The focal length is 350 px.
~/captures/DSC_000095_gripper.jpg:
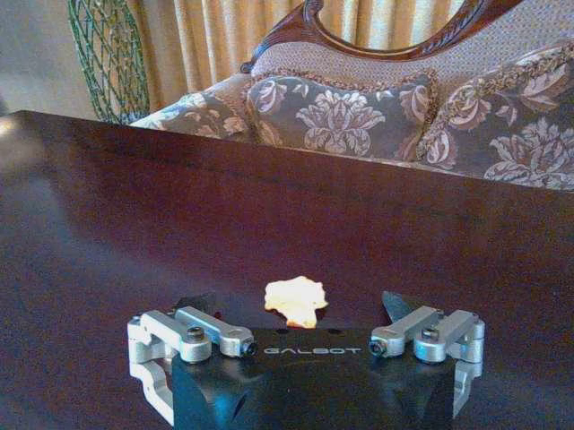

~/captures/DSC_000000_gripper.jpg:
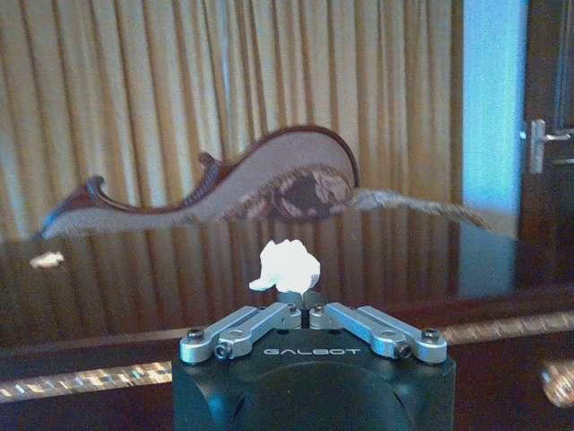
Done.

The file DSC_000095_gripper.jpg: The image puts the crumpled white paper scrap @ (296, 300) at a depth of 21.4 cm.
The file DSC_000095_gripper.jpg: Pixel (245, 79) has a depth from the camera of 154.4 cm.
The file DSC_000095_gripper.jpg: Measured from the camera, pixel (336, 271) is 23.7 cm away.
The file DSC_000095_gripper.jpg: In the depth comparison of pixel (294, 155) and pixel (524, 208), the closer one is pixel (524, 208).
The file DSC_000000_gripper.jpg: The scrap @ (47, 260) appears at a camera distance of 49.4 cm.
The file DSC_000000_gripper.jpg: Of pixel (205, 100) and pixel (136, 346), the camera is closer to pixel (136, 346).
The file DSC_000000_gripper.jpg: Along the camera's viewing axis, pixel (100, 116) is 219.4 cm out.
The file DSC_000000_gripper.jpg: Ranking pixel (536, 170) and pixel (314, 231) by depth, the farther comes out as pixel (536, 170).
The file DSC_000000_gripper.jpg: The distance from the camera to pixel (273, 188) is 162.3 cm.
